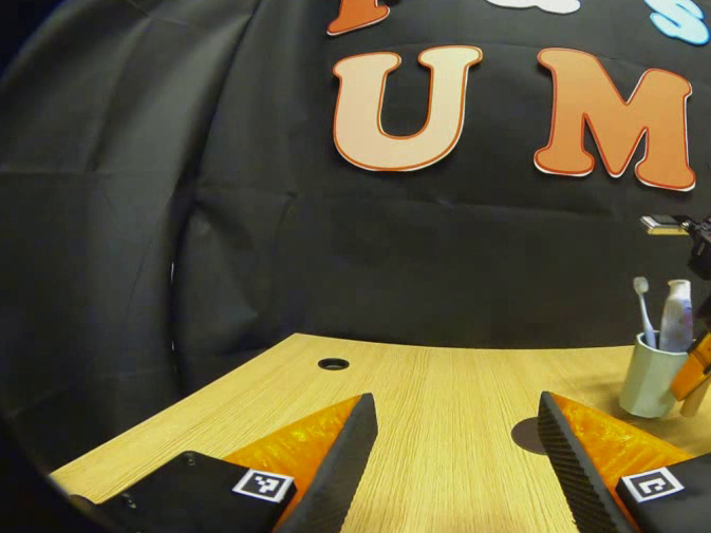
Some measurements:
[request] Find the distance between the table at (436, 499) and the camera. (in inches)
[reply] 8.2 in.
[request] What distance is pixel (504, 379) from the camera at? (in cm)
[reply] 44.5 cm.
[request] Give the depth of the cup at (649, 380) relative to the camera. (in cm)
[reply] 24.4 cm.
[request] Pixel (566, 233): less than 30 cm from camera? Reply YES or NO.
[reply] NO.
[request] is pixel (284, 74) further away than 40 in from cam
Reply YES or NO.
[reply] NO.
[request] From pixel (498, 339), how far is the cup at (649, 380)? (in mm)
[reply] 363 mm.
